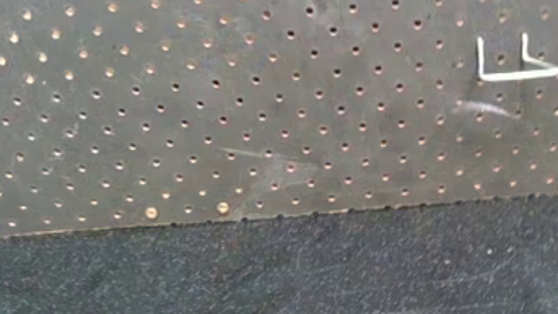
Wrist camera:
How far apart, point to point, are the point at x=360, y=313 and the hook seen at x=511, y=77?
=> 16.9 cm
Along the viewing direction, how far away is the point at x=454, y=143?
=> 34.4 cm
How far off is the point at x=454, y=143 from the point at x=358, y=88?
=> 7.6 cm
depth of the hook seen at x=511, y=77
=> 30.9 cm
Which one is more in the foreground, the point at x=140, y=213 or the point at x=174, y=5?
=> the point at x=174, y=5
Please determine how far apart the point at x=25, y=176 and the point at x=174, y=5 are.
=> 16.5 cm
Tell me the distance from the camera to the point at x=360, y=313.
=> 29.2 cm
If I drew a straight line from the point at x=140, y=213 to the point at x=17, y=292, how long would it be?
=> 8.9 cm
